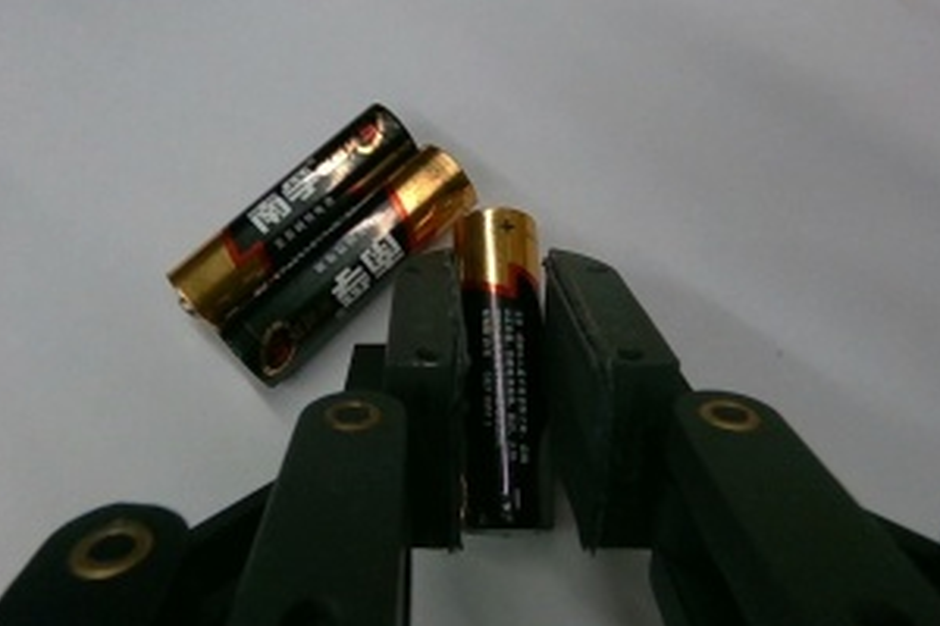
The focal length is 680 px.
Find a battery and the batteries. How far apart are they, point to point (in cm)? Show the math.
Battery: at (502, 345), depth ≈ 8.9 cm
Batteries: at (314, 258), depth ≈ 11.5 cm
Gap across the image ≈ 3.2 cm
Depth gap = 11.5 - 8.9 = 2.6 cm
Total distance = √(gap across the image² + depth gap²) = √(3.2² + 2.6²) = 4.1 cm
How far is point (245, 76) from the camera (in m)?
0.147
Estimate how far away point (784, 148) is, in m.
0.122
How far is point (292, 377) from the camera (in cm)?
11.6
